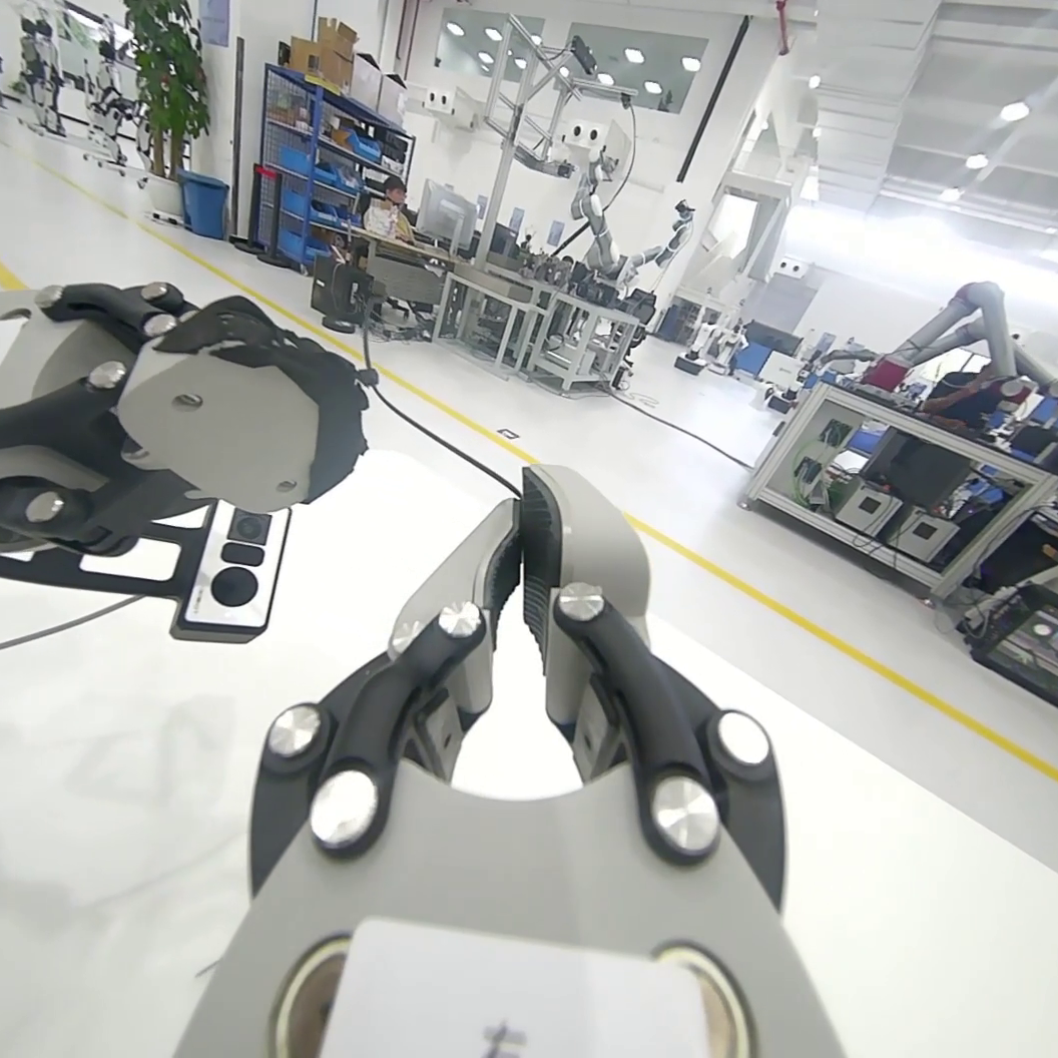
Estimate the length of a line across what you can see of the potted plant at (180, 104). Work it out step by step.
Physical size ≈ 54.3 cm
Endpoints: (142, 109), (207, 102)
Apparent size = √((207 − 142)² + (109 − 102)²) = 65 px
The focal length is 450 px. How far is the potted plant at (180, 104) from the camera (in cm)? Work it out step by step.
Distance from the camera = focal length × physical size ÷ apparent size = 450 × 54.3 ÷ 65 = 375.9 cm
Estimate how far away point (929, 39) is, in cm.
360.9
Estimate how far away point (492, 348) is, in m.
4.347
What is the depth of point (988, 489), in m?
2.524
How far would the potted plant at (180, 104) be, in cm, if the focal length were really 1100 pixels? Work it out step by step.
Distance from the camera = focal length × physical size ÷ apparent size = 1100 × 54.3 ÷ 65 = 918.9 cm
